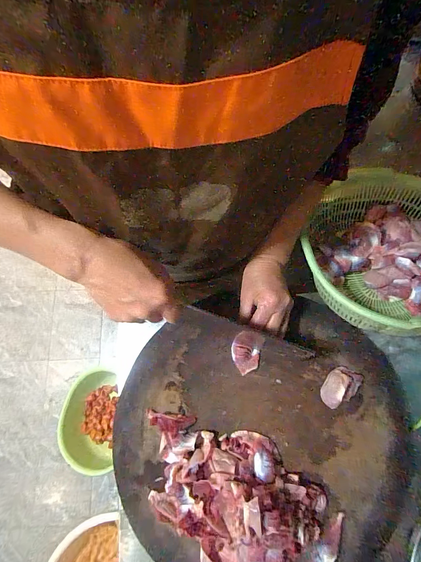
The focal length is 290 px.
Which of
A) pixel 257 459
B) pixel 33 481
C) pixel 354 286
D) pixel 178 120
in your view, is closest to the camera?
pixel 178 120

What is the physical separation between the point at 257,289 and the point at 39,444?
47.58 inches

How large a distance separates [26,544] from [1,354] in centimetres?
69.3

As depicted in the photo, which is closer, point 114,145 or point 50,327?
point 114,145

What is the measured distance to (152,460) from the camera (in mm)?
386

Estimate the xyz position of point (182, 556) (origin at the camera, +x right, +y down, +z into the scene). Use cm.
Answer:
(-3.4, 34.1, 35.7)

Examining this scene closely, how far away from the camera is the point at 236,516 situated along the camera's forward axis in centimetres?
31.5

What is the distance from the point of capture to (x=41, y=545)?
3.437 ft

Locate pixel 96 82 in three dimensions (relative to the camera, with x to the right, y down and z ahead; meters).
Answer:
(-0.062, -0.108, 0.165)

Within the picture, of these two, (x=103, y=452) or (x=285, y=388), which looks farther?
(x=103, y=452)

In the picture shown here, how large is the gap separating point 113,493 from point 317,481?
1.015m

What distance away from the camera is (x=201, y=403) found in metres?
0.408

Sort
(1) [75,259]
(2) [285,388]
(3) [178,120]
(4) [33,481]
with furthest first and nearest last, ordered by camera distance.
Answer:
(4) [33,481] > (2) [285,388] > (1) [75,259] > (3) [178,120]

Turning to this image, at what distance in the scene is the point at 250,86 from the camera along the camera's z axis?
179 millimetres

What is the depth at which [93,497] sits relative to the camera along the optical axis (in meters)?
1.085

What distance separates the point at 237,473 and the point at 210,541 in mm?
78

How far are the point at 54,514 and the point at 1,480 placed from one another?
25.2 cm

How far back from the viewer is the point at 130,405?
40.9 cm

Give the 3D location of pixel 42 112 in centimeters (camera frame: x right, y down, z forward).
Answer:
(-9.6, -9.6, 17.4)

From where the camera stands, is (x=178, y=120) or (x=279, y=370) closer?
(x=178, y=120)

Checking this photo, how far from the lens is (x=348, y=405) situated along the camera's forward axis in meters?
0.389

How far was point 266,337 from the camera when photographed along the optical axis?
1.357 feet

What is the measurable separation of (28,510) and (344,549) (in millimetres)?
1207
